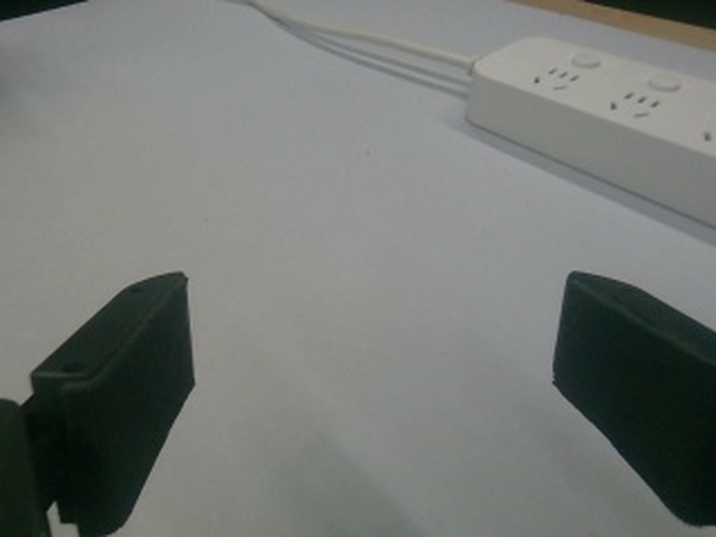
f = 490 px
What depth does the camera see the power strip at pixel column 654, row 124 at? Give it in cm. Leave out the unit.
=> 23.0
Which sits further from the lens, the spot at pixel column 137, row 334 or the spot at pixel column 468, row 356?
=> spot at pixel column 468, row 356
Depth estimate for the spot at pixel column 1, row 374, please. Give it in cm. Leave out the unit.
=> 17.1
